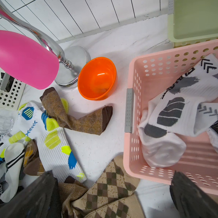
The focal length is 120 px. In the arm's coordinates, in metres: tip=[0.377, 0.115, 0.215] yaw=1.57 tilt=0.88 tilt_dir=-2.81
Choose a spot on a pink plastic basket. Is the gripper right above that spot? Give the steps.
Pink plastic basket: pixel (150, 62)
Spot straight below the gripper: (143, 166)
Gap right in the image ≈ 0.036 m
Gap up in the image ≈ 0.188 m
Image right, in the arm's axes = (cos(yaw), sin(yaw)) = (cos(1.57), sin(1.57)) = (0.001, 1.000)
Image up, in the arm's axes = (-sin(yaw), cos(yaw)) = (-1.000, 0.001)
Move = gap right × image right + gap up × image up = 0.036 × (0.001, 1.000) + 0.188 × (-1.000, 0.001) = (-0.188, 0.036) m
Goal = tip + move = (0.377, 0.115) + (-0.188, 0.036) = (0.189, 0.151) m
Length of the move = √((-0.188)² + 0.036²) = 0.191 m
Lined up (within 0.02 m)? 0.191 ≥ 0.02, so no
